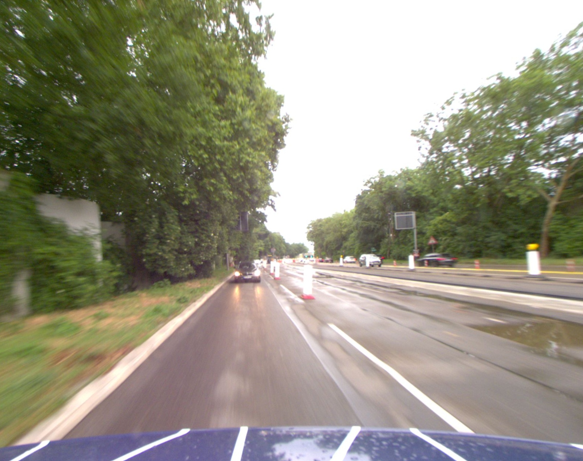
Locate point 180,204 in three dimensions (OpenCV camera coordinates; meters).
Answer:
(-6.87, -1.54, 19.58)

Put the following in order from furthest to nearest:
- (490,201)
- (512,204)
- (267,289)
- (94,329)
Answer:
(512,204)
(490,201)
(267,289)
(94,329)

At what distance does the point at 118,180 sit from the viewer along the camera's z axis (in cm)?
1025

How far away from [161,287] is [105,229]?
5454 millimetres

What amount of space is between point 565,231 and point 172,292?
30.6 m

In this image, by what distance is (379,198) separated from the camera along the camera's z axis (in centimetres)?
6029

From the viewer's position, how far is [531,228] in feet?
113

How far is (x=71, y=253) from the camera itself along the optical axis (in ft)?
30.5

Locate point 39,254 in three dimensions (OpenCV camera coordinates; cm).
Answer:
(-724, 65, 852)

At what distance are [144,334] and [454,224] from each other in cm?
4685

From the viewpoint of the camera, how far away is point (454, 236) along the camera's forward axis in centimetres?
4420

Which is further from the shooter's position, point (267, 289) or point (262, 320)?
point (267, 289)

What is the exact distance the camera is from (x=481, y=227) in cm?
3827

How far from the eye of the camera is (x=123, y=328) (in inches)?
280

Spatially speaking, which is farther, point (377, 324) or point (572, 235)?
point (572, 235)

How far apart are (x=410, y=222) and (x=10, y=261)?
4908 centimetres

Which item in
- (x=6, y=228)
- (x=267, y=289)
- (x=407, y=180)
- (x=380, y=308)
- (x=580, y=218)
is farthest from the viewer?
(x=407, y=180)

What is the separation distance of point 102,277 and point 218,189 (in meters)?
8.31

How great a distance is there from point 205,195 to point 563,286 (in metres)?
17.3

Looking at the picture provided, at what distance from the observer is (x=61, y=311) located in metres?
8.81

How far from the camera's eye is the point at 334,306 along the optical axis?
38.4 feet

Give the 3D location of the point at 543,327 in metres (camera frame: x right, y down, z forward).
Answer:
(5.31, 2.13, 7.84)

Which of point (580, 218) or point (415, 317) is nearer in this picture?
point (415, 317)
